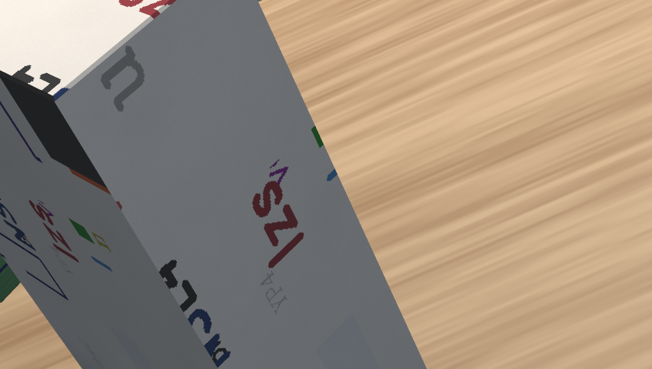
Q: what is distance of the spot at pixel (305, 194) to the camera
(Unit: m)
A: Approximately 0.382m.
Q: what is distance of the spot at pixel (235, 216) to the camera
(Unit: m)
A: Approximately 0.366m.
Q: what is distance of the spot at pixel (260, 273) to the camera
(Unit: m)
A: Approximately 0.379m.
Q: what is distance of the spot at pixel (450, 207) to the camera
(Unit: m)
A: Approximately 0.544m.
